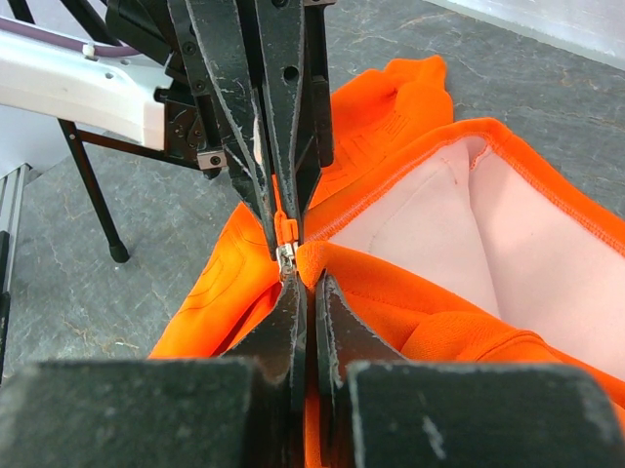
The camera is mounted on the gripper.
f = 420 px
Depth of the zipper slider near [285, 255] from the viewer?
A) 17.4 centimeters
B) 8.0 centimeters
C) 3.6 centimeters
A)
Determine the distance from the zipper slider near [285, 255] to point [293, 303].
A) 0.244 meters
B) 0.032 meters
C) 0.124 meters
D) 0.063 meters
D)
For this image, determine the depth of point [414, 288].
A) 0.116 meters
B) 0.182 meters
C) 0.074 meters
B)
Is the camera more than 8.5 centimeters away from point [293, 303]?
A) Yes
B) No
A)
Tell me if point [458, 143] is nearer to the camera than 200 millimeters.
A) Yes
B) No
B)
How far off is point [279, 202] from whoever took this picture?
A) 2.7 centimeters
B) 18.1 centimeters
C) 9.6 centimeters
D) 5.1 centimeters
B)
